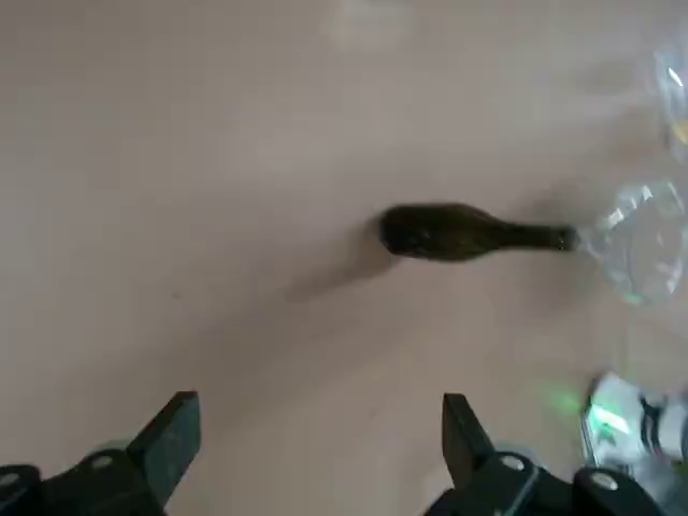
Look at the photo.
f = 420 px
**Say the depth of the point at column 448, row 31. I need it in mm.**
671

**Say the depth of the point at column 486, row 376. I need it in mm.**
784

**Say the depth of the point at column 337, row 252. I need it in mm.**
618

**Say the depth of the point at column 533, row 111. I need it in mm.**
787

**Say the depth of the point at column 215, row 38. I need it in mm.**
508

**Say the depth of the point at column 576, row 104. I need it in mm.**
846

